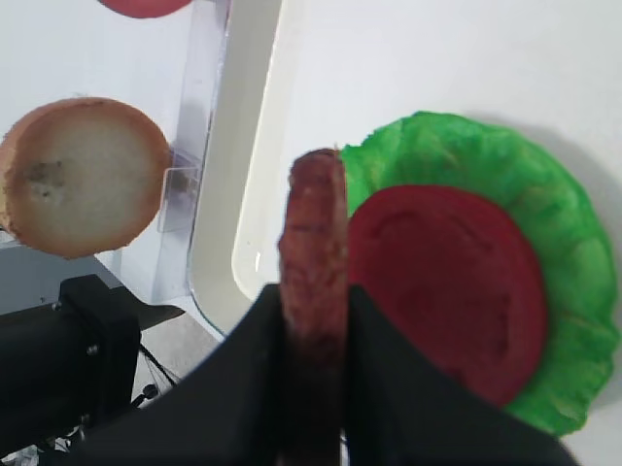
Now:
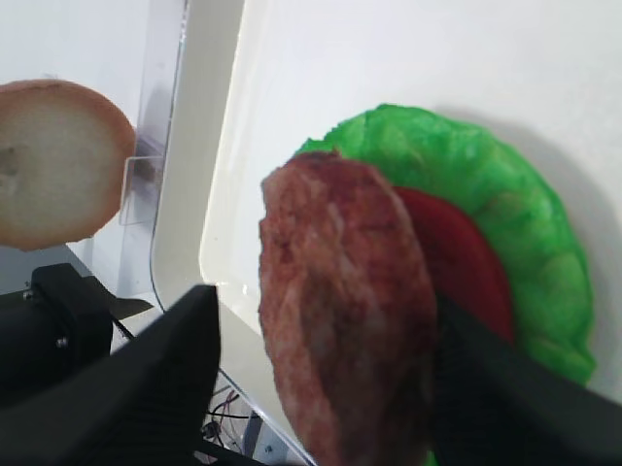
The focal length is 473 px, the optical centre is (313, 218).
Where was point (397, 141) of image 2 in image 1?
[431, 144]
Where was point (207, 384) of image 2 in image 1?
on the gripper
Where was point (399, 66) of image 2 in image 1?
[427, 77]
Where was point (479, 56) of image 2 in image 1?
[502, 67]
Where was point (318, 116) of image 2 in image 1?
[349, 125]
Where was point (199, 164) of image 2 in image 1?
[233, 173]
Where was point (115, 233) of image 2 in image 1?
[144, 242]
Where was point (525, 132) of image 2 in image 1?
[547, 133]
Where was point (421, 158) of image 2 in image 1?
[455, 159]
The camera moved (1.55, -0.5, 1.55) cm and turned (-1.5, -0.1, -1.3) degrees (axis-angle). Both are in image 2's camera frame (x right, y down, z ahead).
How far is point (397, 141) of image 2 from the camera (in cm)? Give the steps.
Same point in image 1: (431, 144)
Lens distortion: small
With the camera's turn undone = (431, 144) rotated by (1.5, 0.1, 1.3) degrees = (434, 134)
Parallax in x = 434 - 397 = 37 px
Pixels from centre = 434 - 313 = 121 px
Depth = (focal length · move right - pixels from centre · move ahead) / parallax = (473 · 1.55 - 121 · 1.55) / 37 = (733.15 - 187.55) / 37 = 545.6 / 37 = 14.7 cm
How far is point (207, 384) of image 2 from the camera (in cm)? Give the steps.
Same point in image 1: it moves with the camera, so can't triangulate
Estimated depth ≈ 8.4 cm
